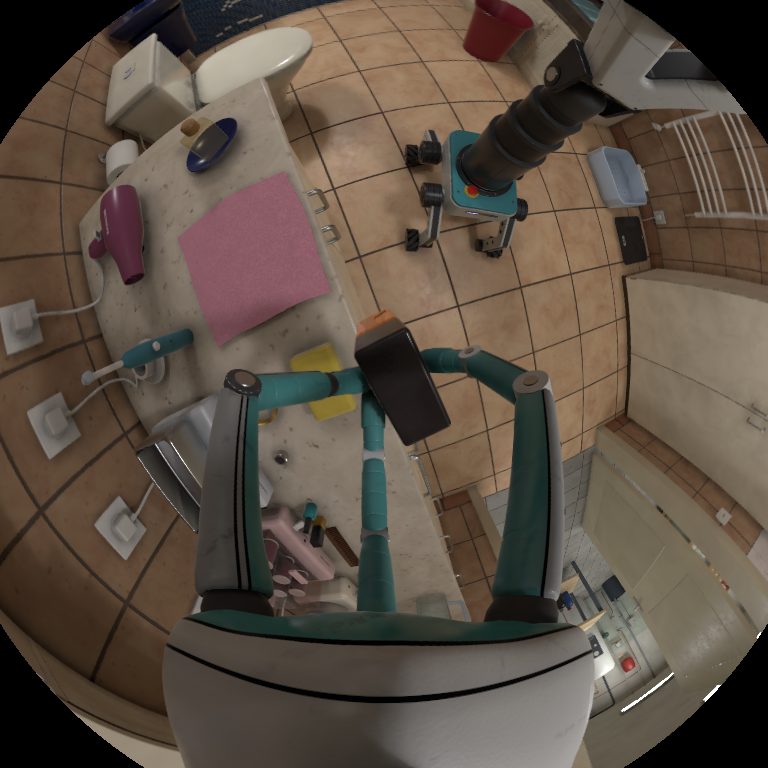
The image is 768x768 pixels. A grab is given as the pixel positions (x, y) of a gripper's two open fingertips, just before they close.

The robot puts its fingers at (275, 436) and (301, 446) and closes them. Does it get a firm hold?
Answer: No

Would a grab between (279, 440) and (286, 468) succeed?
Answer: Yes

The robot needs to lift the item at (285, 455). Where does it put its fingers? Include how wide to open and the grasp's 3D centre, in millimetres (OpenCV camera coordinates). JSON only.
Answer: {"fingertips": [[270, 448], [294, 460]], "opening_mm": 46, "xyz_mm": [-174, 121, 433]}

